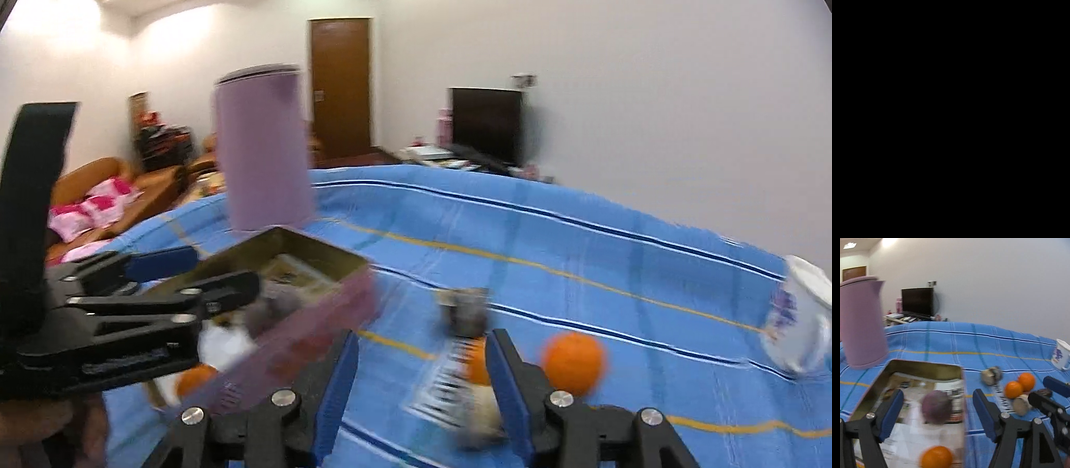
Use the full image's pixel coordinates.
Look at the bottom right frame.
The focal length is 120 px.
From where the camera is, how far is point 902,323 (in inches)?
69.96

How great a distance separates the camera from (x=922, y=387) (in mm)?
228

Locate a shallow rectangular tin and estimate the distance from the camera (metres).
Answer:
(921, 367), 0.234 metres

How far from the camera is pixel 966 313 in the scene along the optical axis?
157.3 centimetres

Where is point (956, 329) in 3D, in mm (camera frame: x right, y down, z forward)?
(7, -79, 406)

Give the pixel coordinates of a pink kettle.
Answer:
(858, 323)

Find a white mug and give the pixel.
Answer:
(1062, 353)

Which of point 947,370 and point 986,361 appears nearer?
point 947,370

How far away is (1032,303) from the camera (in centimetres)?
106.3

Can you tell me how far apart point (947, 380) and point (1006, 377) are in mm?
150

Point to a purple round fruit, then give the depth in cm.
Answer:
(936,407), 14.4 cm

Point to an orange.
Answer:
(936, 459)

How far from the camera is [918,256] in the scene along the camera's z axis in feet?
5.149

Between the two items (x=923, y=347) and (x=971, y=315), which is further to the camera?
(x=971, y=315)

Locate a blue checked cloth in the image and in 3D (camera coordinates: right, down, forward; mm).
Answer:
(981,347), at (85, -19, 389)

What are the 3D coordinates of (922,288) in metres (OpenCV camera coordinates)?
(-0.455, -0.999, 1.619)

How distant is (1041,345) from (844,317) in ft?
2.209

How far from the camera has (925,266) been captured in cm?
158.9

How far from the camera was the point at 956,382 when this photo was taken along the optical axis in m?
0.239

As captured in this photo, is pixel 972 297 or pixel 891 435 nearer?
pixel 891 435

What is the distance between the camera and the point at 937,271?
5.003 ft

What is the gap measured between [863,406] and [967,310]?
5.224 feet

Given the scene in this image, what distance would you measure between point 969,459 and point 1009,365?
27.6 cm
